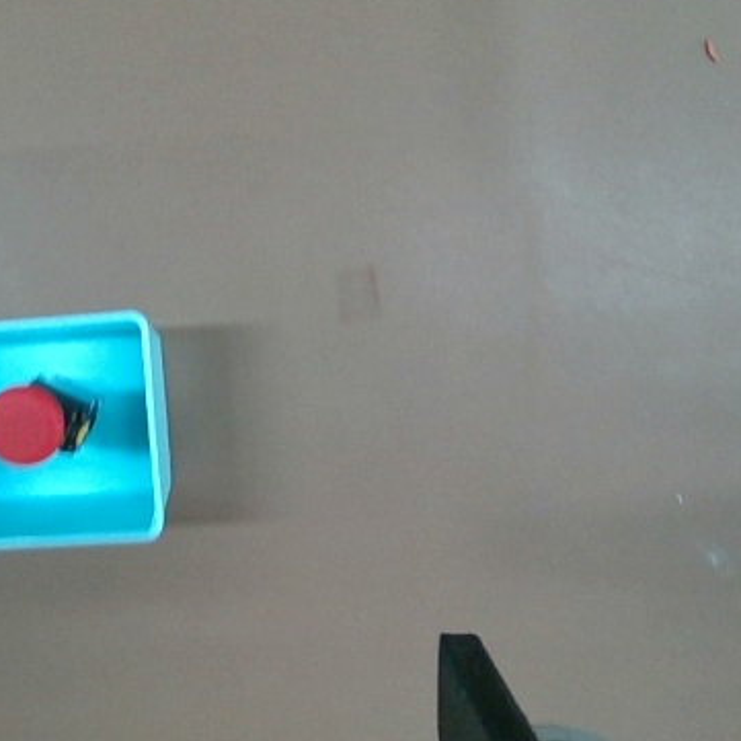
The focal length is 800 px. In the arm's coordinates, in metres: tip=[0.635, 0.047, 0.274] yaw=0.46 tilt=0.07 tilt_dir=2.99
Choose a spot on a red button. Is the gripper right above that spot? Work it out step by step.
Red button: pixel (27, 417)
Going straight down, the gripper lands at: (271, 443)
Offset right in the image ≈ -0.110 m
Offset up in the image ≈ 0.026 m
Image right, in the arm's axes = (cos(yaw), sin(yaw)) = (cos(0.46), sin(0.46)) = (0.896, 0.444)
Image up, in the arm's axes = (-sin(yaw), cos(yaw)) = (-0.444, 0.896)
Move = offset right · image right + offset up · image up = -0.110 · (0.896, 0.444) + 0.026 · (-0.444, 0.896) = (-0.110, -0.026) m
New position = tip + move = (0.635, 0.047) + (-0.110, -0.026) = (0.525, 0.021) m
Length of the move = √((-0.110)² + (-0.026)²) = 0.113 m
Lined up (within 0.02 m)? 0.113 ≥ 0.02, so no
